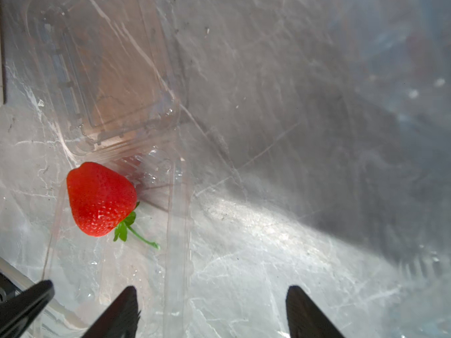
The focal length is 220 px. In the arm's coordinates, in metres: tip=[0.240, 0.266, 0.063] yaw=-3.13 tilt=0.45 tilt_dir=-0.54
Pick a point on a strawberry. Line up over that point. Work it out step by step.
Strawberry: pixel (102, 195)
Where the gripper would land: (245, 239)
Offset right in the image: about -0.082 m
Offset up in the image: about 0.025 m
Image right, in the arm's axes = (cos(yaw), sin(yaw)) = (cos(-3.13), sin(-3.13)) = (-1.000, -0.012)
Image up, in the arm's axes = (-sin(yaw), cos(yaw)) = (0.012, -1.000)
Move = offset right * image right + offset up * image up = -0.082 * (-1.000, -0.012) + 0.025 * (0.012, -1.000) = (0.082, -0.024) m
Target = tip + move = (0.240, 0.266) + (0.082, -0.024) = (0.322, 0.242) m
Distance to move = sqrt(0.082^2 + (-0.024)^2) = 0.085 m
Lined up before moving (within 0.02 m)? 0.085 >= 0.02, so no
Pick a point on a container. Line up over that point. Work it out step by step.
Container: pixel (93, 26)
Where the gripper would land: (245, 239)
Offset right in the image: about -0.107 m
Offset up in the image: about 0.123 m
Image right, in the arm's axes = (cos(yaw), sin(yaw)) = (cos(-3.13), sin(-3.13)) = (-1.000, -0.012)
Image up, in the arm's axes = (-sin(yaw), cos(yaw)) = (0.012, -1.000)
Move = offset right * image right + offset up * image up = -0.107 * (-1.000, -0.012) + 0.123 * (0.012, -1.000) = (0.108, -0.122) m
Target = tip + move = (0.240, 0.266) + (0.108, -0.122) = (0.348, 0.144) m
Distance to move = sqrt(0.108^2 + (-0.122)^2) = 0.163 m
Lined up before moving (within 0.02 m)? 0.163 >= 0.02, so no
